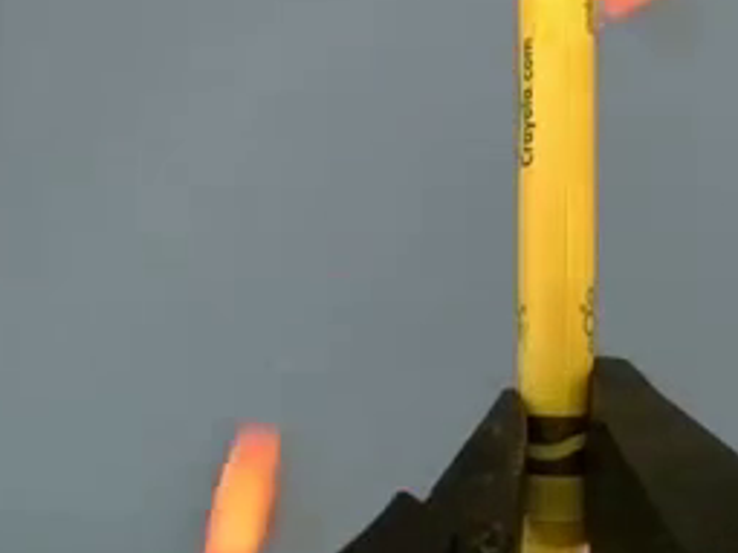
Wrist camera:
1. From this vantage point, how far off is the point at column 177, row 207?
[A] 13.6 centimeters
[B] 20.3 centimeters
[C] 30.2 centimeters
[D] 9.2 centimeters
B
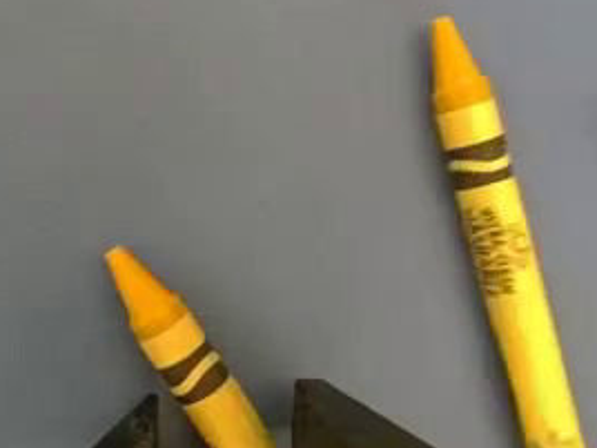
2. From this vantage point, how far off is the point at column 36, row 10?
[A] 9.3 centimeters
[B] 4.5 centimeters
A
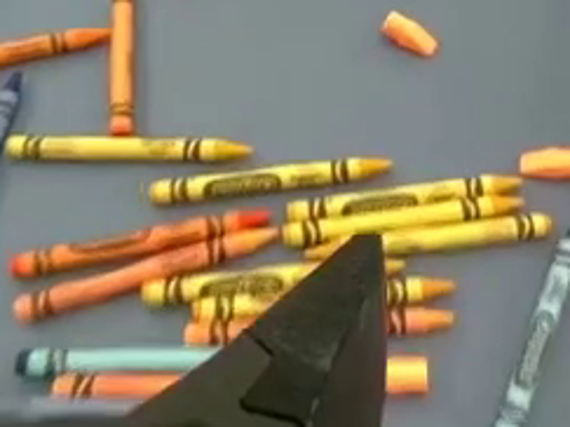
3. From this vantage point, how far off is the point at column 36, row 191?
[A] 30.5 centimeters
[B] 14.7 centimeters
A
